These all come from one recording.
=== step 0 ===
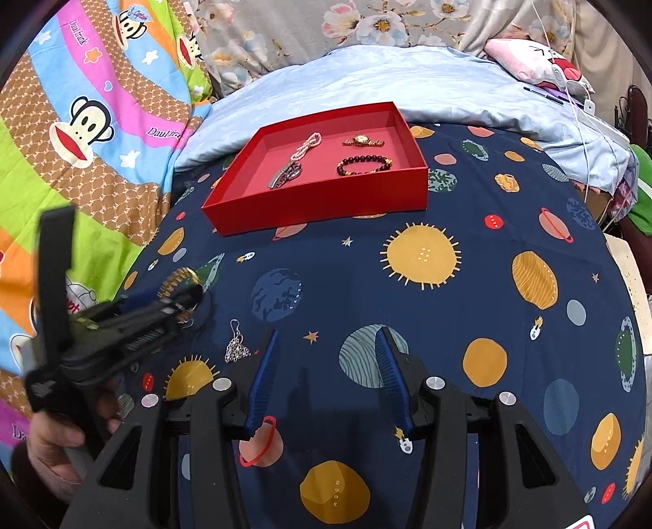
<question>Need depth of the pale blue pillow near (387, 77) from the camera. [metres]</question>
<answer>about 0.513 m</answer>
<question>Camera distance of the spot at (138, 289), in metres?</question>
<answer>about 0.282 m</answer>
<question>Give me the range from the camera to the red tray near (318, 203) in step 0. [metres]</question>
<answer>about 0.241 m</answer>
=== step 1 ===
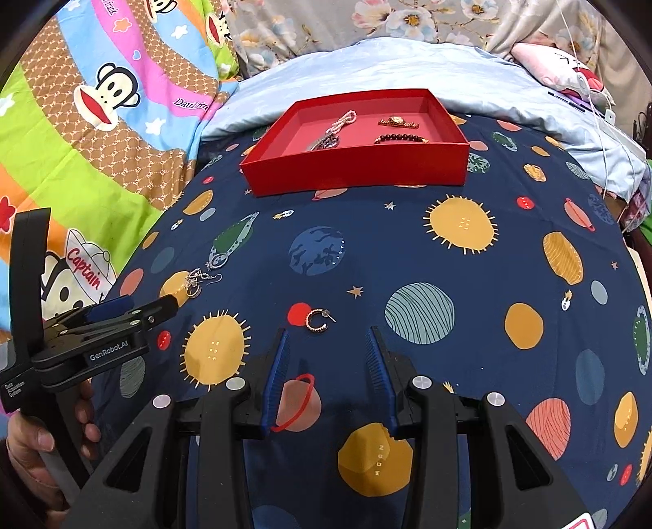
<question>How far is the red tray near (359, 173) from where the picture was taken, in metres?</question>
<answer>about 0.239 m</answer>
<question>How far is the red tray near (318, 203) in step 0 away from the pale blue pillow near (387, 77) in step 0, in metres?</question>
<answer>about 0.560 m</answer>
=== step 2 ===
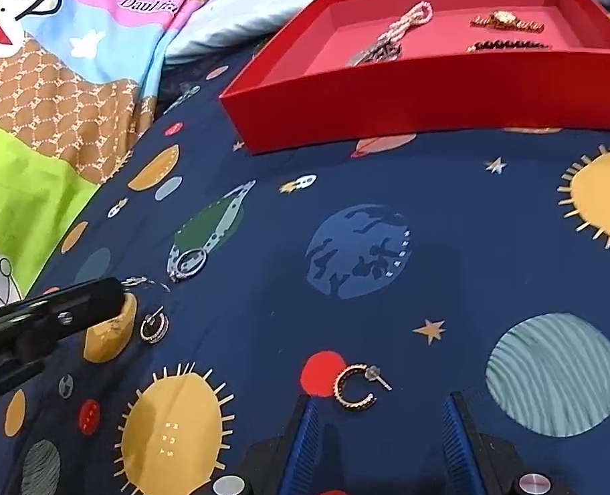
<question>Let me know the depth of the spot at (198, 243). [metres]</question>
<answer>about 0.239 m</answer>
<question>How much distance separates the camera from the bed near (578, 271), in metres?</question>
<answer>about 0.137 m</answer>
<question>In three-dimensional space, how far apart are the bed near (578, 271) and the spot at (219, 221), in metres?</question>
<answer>about 0.191 m</answer>
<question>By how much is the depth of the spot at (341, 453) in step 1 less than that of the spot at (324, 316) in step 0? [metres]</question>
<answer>0.074 m</answer>
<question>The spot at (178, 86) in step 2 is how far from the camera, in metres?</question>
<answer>about 0.559 m</answer>
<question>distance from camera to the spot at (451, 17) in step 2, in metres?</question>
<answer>about 0.339 m</answer>
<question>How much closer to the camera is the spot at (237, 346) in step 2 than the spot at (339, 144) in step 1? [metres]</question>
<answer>0.145 m</answer>
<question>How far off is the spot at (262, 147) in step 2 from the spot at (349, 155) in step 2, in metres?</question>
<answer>about 0.065 m</answer>
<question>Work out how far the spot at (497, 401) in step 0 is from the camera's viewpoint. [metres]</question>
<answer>about 0.062 m</answer>
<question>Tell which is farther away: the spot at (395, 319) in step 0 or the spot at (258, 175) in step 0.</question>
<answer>the spot at (258, 175) in step 0</answer>
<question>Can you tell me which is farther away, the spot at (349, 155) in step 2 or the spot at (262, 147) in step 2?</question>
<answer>the spot at (262, 147) in step 2</answer>
